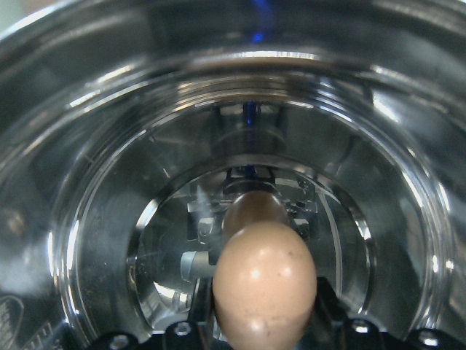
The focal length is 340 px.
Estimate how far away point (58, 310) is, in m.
0.169
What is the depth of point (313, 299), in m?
0.124
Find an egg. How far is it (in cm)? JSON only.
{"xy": [264, 288], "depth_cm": 11.2}
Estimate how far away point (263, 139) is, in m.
0.173
